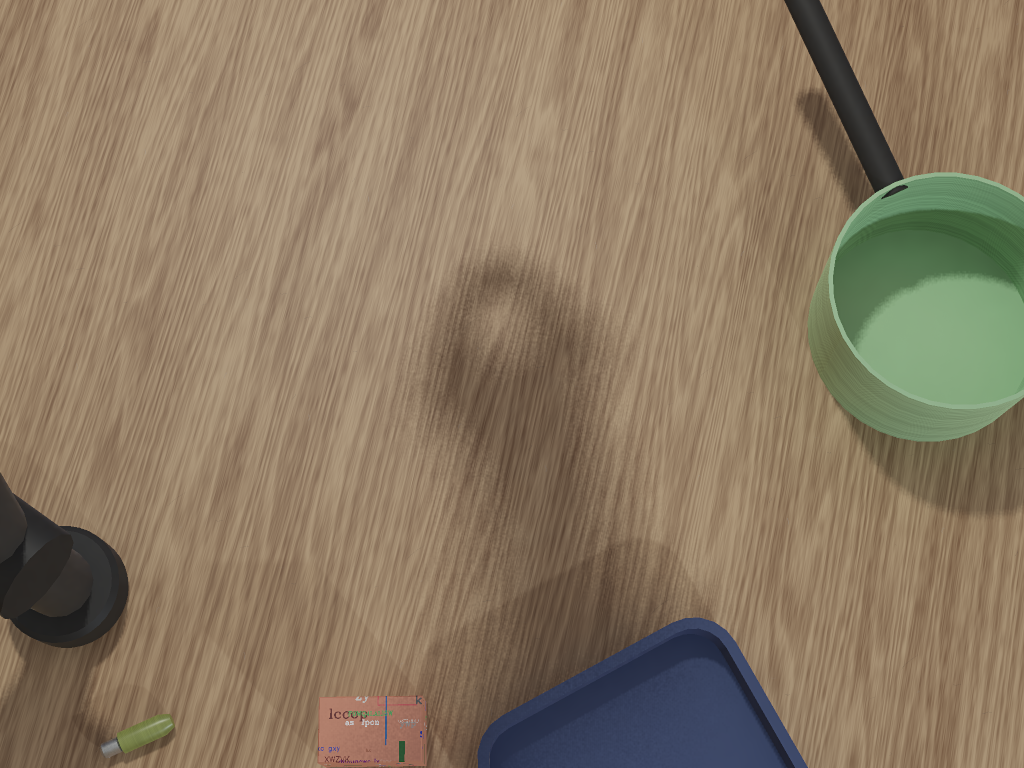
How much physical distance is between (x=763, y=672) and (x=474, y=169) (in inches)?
16.82

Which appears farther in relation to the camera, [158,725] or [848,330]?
[848,330]

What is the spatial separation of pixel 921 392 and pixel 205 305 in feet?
1.726

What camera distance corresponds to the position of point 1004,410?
1.084 m

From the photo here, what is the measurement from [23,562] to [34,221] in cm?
36.4

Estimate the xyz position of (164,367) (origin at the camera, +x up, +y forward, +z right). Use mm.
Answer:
(12, 1148, -253)

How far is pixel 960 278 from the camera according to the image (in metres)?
1.161

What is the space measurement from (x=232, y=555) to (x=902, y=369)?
49.8 cm

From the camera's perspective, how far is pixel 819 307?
1101 mm

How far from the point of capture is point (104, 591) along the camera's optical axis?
3.496 feet

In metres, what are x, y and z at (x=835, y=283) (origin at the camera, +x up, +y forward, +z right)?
(0.074, 1.160, 0.238)

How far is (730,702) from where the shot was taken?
1074mm

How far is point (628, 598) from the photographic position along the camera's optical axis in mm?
1098

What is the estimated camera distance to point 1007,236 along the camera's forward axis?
3.697ft

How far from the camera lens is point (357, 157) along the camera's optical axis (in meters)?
1.195

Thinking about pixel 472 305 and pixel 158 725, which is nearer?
pixel 158 725
